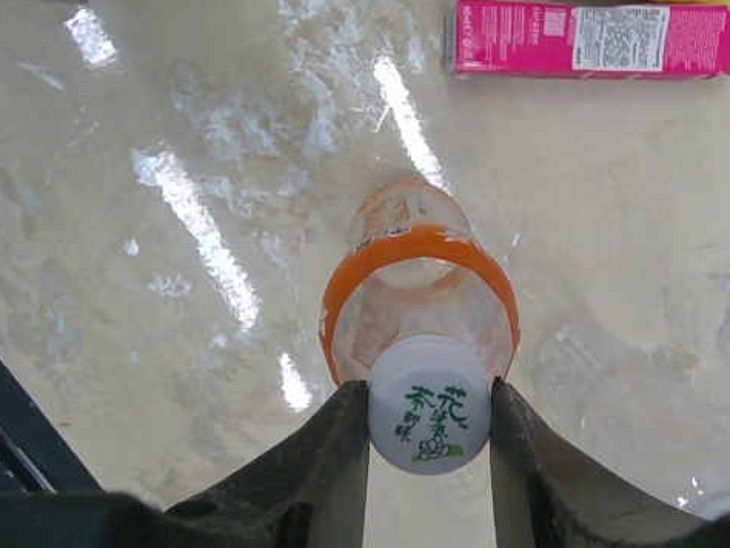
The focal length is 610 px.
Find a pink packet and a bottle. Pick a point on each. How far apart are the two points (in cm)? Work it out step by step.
Pink packet: at (513, 39), depth ≈ 32.4 cm
Bottle: at (418, 305), depth ≈ 16.0 cm
Gap across the image ≈ 15.3 cm
Depth gap = 32.4 − 16.0 = 16.4 cm
Distance = √(gap across the image² + depth gap²) = √(15.3² + 16.4²) = 22.4 cm
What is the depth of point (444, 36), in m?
0.350
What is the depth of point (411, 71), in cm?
35.3
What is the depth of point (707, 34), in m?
0.341
